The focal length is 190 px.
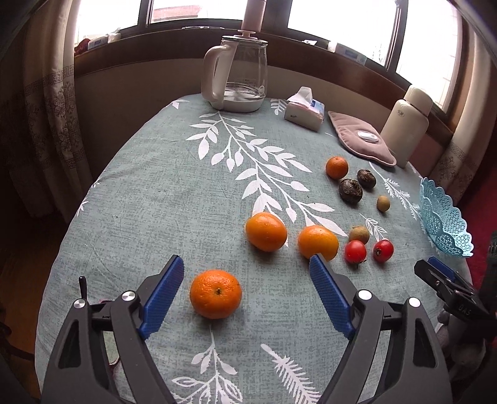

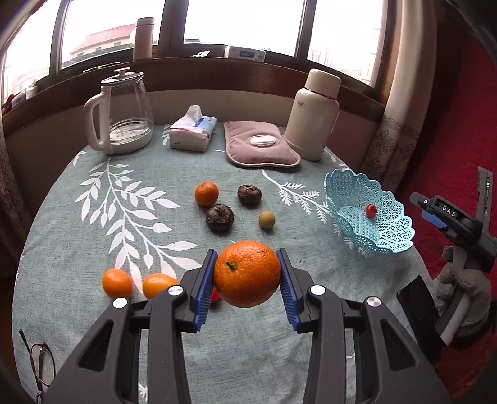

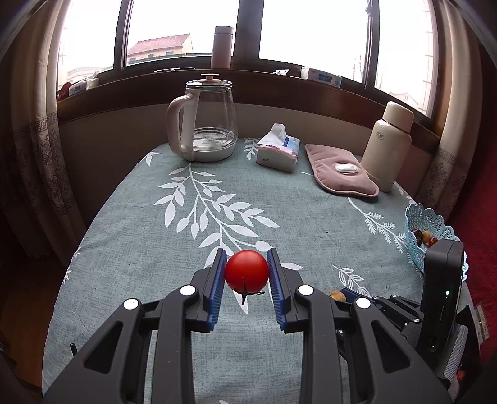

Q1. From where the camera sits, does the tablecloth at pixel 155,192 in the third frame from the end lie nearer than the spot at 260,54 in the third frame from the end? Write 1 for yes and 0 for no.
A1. 1

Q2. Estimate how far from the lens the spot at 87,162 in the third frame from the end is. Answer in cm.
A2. Around 66.8 cm

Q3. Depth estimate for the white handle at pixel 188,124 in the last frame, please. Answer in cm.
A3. Around 38.2 cm

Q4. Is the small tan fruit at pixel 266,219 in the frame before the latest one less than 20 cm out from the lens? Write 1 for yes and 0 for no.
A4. 0

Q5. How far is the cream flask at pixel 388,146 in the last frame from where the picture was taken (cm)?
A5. Around 37.8 cm

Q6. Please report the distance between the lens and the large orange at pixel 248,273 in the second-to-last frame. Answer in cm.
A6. Around 9.1 cm

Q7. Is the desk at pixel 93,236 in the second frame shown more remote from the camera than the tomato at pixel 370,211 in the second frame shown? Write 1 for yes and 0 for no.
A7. 0

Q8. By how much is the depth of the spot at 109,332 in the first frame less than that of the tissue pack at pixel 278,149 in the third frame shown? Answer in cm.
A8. 32.1 cm

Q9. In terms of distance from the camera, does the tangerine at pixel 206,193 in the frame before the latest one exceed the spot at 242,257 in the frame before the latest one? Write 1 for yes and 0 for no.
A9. 1

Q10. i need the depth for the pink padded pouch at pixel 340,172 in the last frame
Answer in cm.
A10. Around 41.5 cm

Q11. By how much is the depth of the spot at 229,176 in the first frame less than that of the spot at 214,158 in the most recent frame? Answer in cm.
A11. 19.0 cm

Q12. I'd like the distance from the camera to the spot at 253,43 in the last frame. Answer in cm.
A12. Around 53.6 cm

